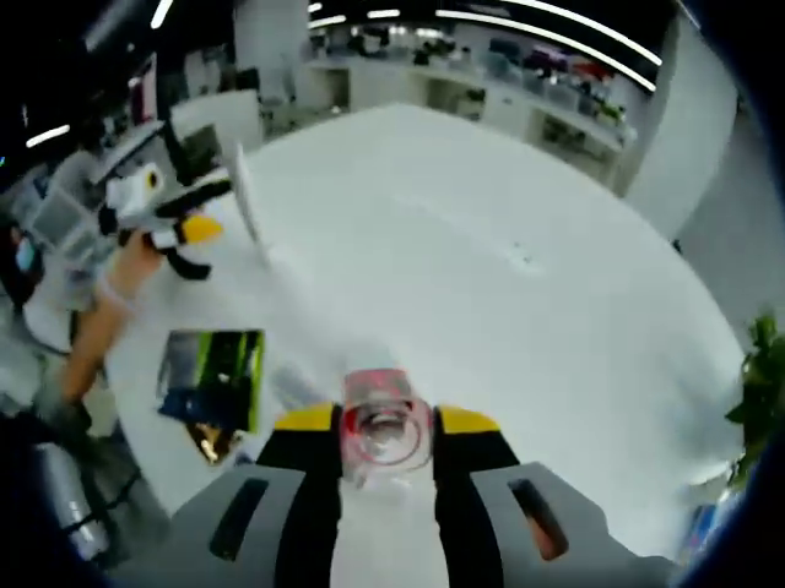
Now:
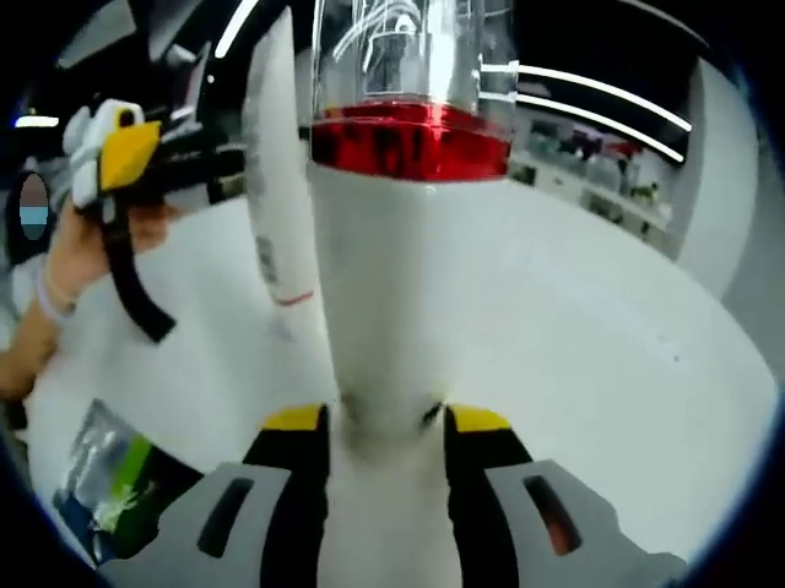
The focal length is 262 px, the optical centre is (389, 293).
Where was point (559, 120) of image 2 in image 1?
[522, 39]
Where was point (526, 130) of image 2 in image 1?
[484, 48]
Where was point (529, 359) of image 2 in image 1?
[395, 256]
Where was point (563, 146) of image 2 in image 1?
[524, 62]
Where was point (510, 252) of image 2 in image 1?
[407, 188]
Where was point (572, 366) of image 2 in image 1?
[424, 260]
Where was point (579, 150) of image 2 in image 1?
[539, 68]
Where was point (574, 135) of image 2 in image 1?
[534, 55]
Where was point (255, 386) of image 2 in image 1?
[262, 286]
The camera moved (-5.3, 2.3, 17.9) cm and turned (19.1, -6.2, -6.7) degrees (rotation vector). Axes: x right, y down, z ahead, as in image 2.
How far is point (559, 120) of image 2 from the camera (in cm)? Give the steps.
In image 1: (522, 39)
Lens distortion: too large to triangulate
Depth ~ 315.8 cm
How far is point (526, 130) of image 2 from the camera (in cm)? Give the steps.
In image 1: (484, 48)
Lens distortion: too large to triangulate
Depth ~ 377.7 cm
